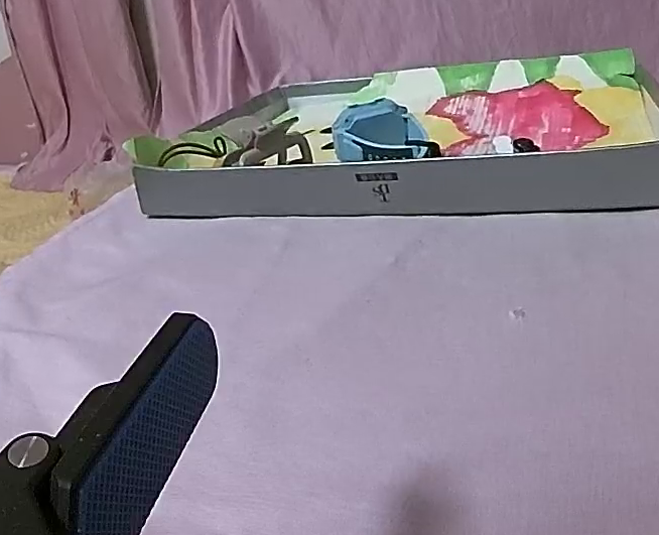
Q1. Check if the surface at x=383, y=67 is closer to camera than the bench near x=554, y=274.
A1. nope

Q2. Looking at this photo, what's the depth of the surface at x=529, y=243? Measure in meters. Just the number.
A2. 0.289

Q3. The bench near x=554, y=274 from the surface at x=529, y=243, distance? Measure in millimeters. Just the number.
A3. 34

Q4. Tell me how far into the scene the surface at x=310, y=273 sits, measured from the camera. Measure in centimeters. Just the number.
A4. 30.3

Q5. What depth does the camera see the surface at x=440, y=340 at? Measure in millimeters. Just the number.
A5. 235

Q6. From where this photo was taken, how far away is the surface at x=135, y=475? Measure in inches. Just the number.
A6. 3.5

